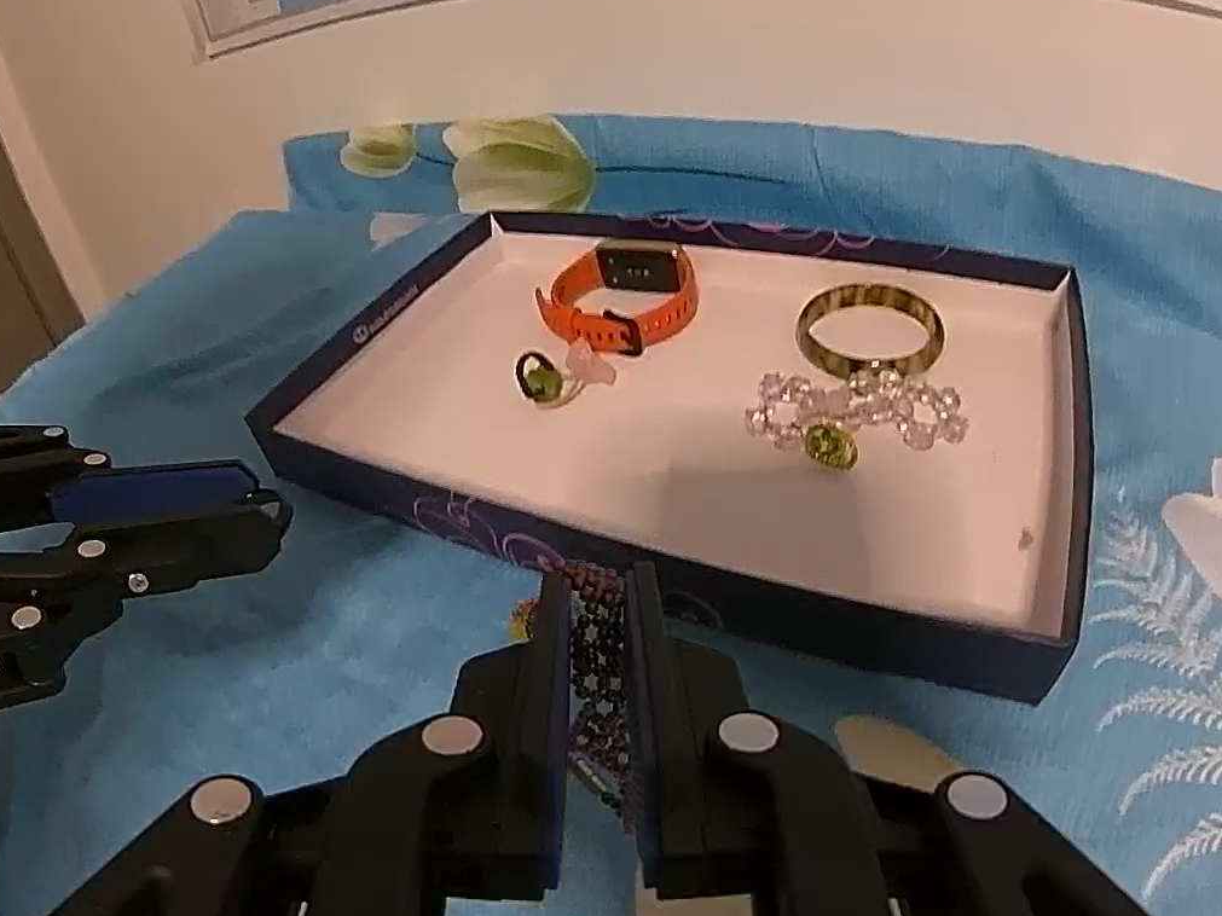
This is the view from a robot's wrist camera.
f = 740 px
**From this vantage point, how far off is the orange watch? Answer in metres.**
Approximately 0.349 m.

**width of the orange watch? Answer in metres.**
Approximately 0.071 m.

